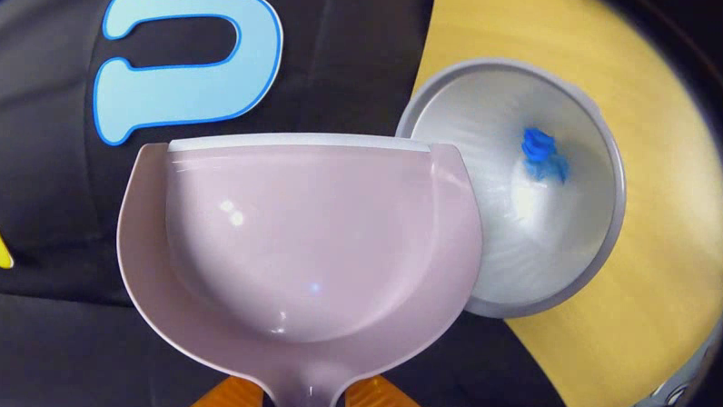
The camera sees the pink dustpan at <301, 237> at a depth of 0.129 m.
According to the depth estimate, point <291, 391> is 0.087 m from the camera.
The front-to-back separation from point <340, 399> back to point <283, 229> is 0.044 m.
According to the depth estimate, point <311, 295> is 0.123 m from the camera.
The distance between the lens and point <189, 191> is 0.124 m.
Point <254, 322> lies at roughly 0.113 m from the camera.
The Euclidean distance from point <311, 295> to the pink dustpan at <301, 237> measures 0.031 m.
